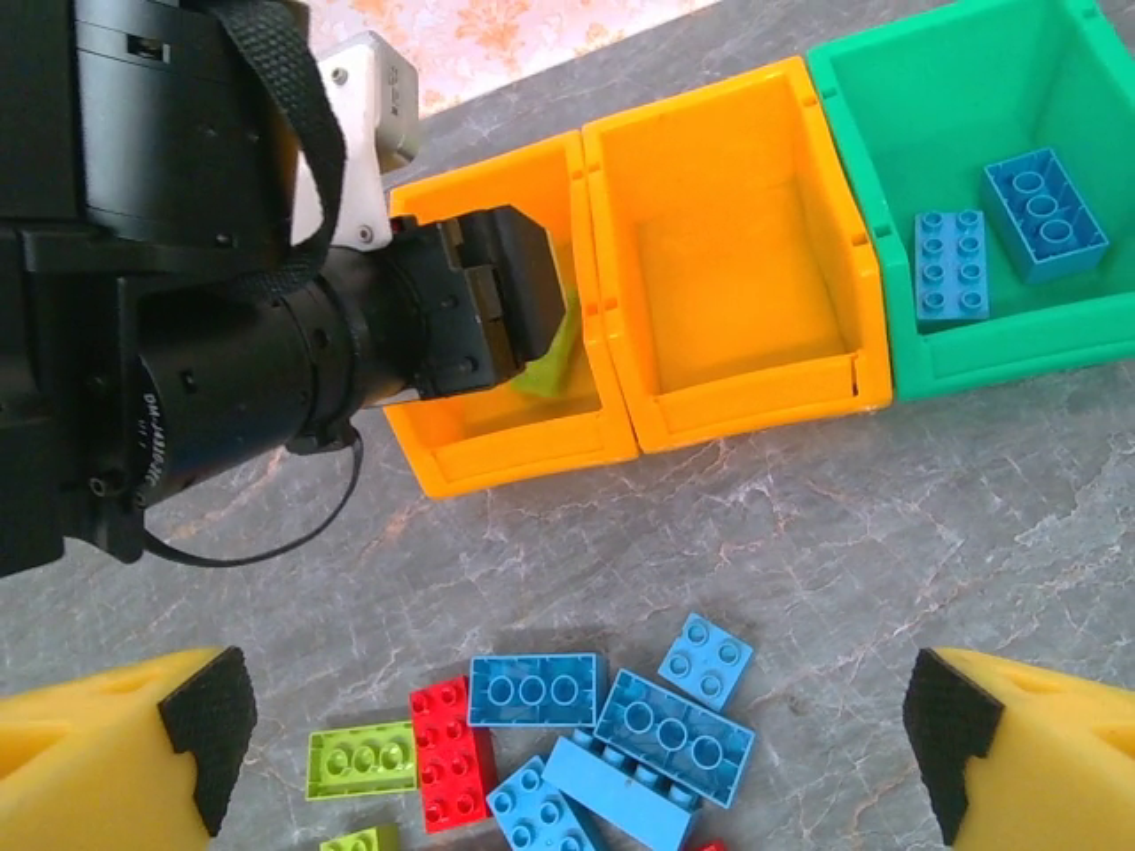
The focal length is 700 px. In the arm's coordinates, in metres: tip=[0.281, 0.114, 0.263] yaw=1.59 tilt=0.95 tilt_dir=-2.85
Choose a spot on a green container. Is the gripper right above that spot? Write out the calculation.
Green container: at (994, 355)
Spot straight below the gripper: (775, 730)
Error right in the image ~ 0.116 m
Error up in the image ~ 0.147 m
Image right, in the arm's axes = (cos(yaw), sin(yaw)) = (cos(1.59), sin(1.59)) = (-0.019, 1.000)
Image up, in the arm's axes = (-sin(yaw), cos(yaw)) = (-1.000, -0.019)
Move = error right * image right + error up * image up = 0.116 * (-0.019, 1.000) + 0.147 * (-1.000, -0.019) = (-0.149, 0.113) m
New position = tip + move = (0.281, 0.114) + (-0.149, 0.113) = (0.132, 0.227) m
Length of the move = sqrt((-0.149)**2 + 0.113**2) = 0.187 m
Lined up (within 0.02 m)? 0.187 >= 0.02, so no
